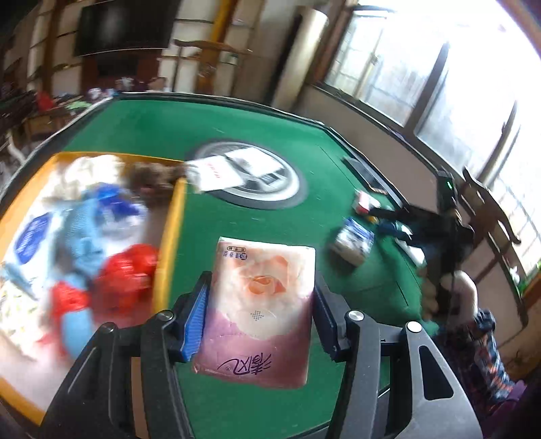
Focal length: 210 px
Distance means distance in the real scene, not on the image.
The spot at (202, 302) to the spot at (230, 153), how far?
34.0 centimeters.
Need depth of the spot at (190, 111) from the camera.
51.4 centimeters.
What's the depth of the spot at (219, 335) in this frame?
8.4 centimeters.
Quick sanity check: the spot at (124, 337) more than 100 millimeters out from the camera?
No.
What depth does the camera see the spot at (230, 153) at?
38.4 centimeters.
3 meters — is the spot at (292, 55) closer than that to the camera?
Yes.
